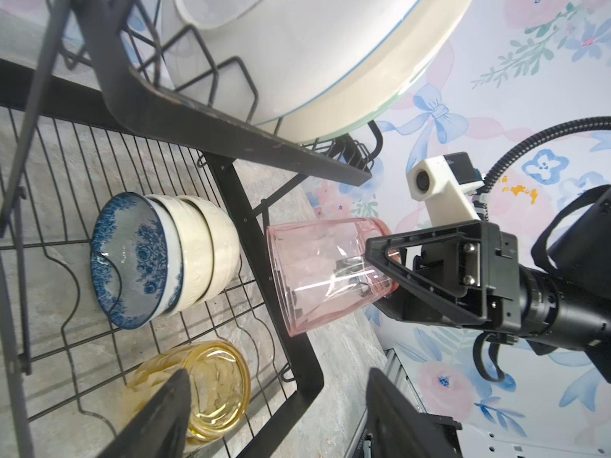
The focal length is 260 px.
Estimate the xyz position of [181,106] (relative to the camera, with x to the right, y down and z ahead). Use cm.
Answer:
(-4.3, -3.9, 8.5)

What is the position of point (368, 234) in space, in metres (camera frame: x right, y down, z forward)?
(0.047, 0.004, 0.205)

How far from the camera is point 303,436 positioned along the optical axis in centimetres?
36.4

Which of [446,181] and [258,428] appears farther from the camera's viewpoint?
[258,428]

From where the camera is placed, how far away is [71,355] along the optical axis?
0.673ft

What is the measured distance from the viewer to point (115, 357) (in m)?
0.231

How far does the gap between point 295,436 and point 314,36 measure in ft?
1.395

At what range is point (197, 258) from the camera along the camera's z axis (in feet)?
0.733

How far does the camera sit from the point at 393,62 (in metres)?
0.132

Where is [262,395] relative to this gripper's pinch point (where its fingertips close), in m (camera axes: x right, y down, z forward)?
(-0.049, 0.159, 0.248)

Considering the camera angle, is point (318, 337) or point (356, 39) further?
point (318, 337)

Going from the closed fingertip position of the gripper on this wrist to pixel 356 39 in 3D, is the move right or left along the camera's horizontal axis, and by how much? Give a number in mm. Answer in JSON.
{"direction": "right", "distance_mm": 30}

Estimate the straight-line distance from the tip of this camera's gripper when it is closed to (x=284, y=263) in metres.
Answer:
0.093

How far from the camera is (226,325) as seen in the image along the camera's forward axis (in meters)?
0.348

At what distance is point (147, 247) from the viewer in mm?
265

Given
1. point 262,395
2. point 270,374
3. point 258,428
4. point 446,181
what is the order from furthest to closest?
point 270,374 → point 262,395 → point 258,428 → point 446,181

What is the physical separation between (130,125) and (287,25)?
2.92 inches

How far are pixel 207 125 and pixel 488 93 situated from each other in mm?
690

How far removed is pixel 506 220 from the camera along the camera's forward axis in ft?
1.935

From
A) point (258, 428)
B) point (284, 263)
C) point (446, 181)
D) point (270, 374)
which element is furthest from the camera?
point (270, 374)

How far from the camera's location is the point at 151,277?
261mm

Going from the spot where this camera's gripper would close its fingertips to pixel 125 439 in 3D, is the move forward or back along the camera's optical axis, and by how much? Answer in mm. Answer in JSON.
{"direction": "back", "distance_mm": 35}

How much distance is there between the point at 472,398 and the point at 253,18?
827 mm

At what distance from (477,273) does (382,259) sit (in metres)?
0.059

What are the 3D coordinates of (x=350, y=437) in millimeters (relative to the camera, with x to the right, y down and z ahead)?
(75, 333, 439)

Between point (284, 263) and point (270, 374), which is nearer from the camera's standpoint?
point (284, 263)

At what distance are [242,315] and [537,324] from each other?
1.058 ft
